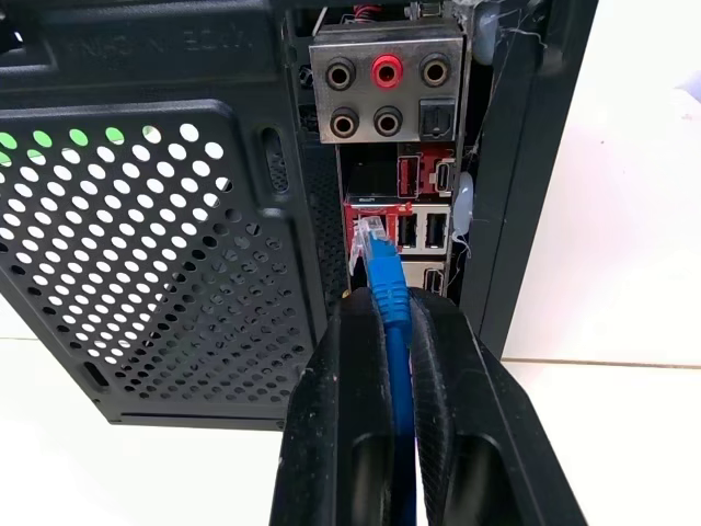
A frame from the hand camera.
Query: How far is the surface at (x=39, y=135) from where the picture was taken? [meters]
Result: 0.117 m
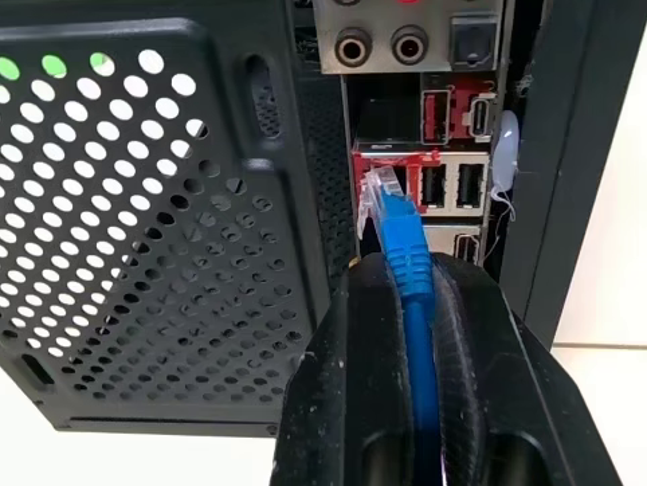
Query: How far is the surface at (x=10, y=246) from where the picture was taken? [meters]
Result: 0.150 m
